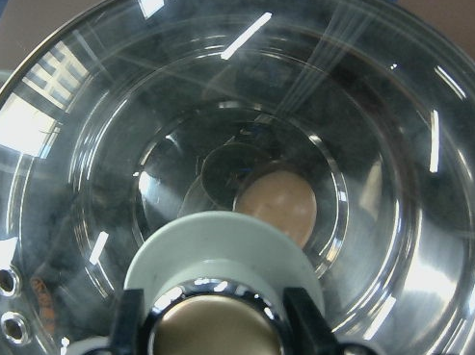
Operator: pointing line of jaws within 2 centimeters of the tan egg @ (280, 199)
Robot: no
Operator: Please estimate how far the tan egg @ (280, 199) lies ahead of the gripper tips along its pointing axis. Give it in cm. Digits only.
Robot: 10.8
